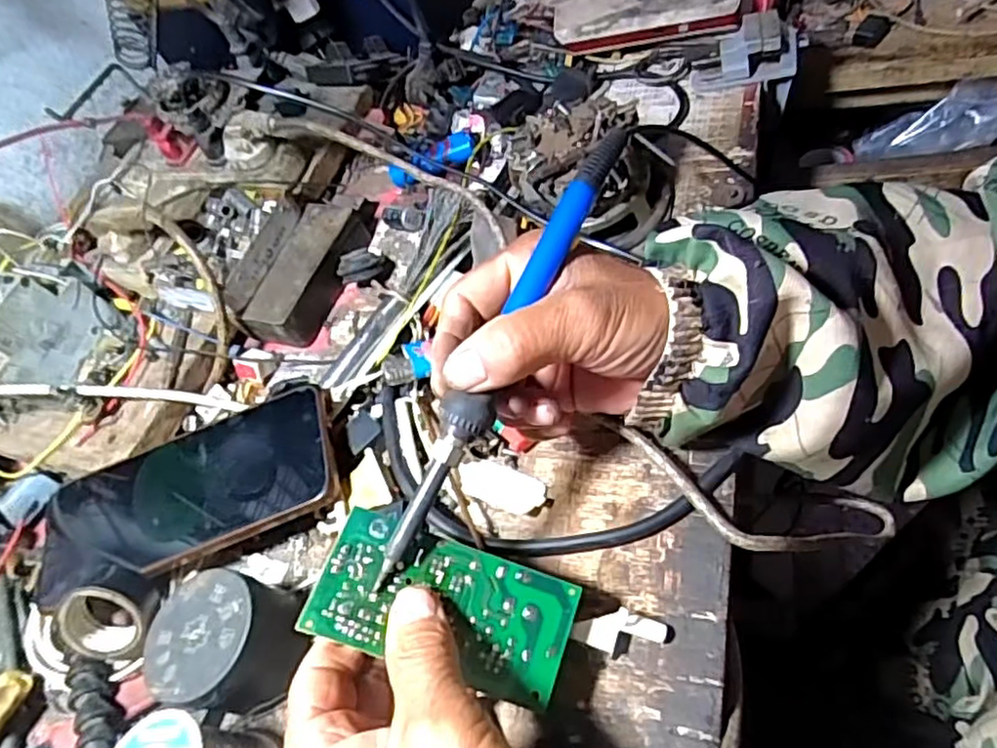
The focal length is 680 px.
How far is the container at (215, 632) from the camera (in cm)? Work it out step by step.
Opposite edges: (144, 644), (309, 643)
Actual size across the view ≈ 7.9 cm
Apparent size = √((309 - 144)² + (644 - 643)²) = 165 px
Depth = focal length · actual size / apparent size = 680 · 7.9 / 165 = 32.6 cm
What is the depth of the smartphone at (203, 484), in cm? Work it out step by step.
Opposite edges: (40, 568), (331, 448)
Actual size across the view ≈ 16.7 cm
Apparent size = √((331 - 40)² + (568 - 448)²) = 315 px
Depth = focal length · actual size / apparent size = 680 · 16.7 / 315 = 36.1 cm
